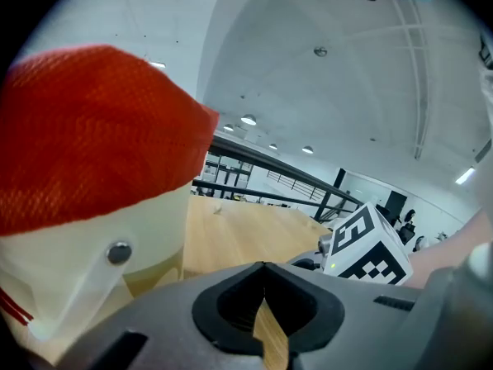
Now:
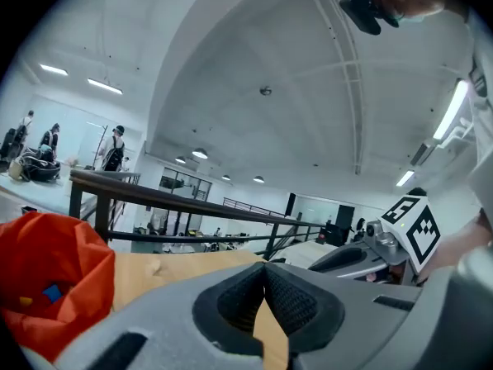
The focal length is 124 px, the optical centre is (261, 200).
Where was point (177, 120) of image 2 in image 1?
[223, 87]
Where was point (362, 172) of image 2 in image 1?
[422, 157]
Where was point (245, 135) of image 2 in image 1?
[296, 101]
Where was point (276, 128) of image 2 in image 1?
[330, 94]
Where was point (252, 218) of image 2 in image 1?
[307, 180]
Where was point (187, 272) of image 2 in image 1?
[246, 216]
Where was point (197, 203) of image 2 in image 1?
[258, 154]
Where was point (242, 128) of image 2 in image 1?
[293, 93]
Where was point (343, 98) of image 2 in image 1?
[406, 68]
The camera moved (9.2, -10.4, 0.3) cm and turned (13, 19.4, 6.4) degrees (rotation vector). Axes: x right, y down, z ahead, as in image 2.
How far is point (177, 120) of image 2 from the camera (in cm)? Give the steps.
In image 1: (223, 87)
Lens distortion: too large to triangulate
Depth ≈ 345.6 cm
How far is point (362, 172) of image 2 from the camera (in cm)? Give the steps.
In image 1: (422, 157)
Lens distortion: too large to triangulate
Depth ≈ 412.4 cm
